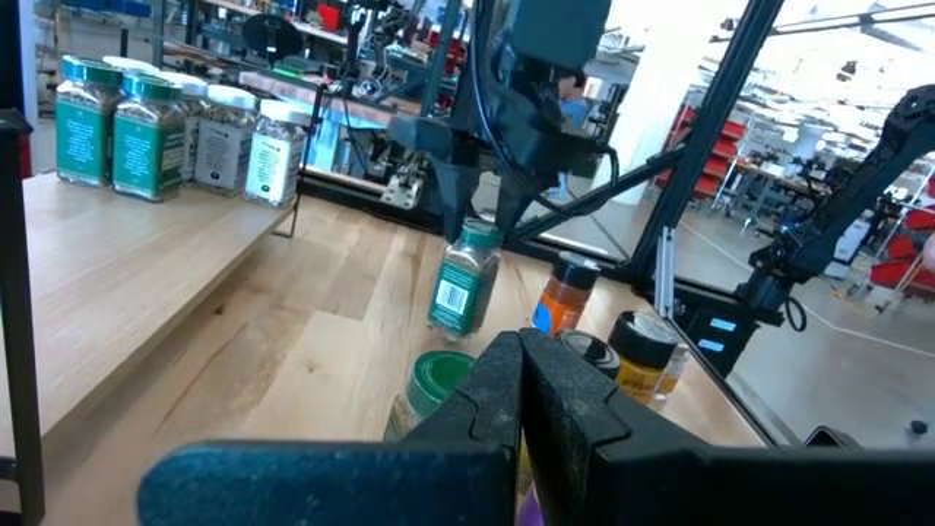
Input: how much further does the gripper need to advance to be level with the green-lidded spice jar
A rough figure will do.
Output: approximately 11 inches
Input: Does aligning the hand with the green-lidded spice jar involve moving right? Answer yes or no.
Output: no
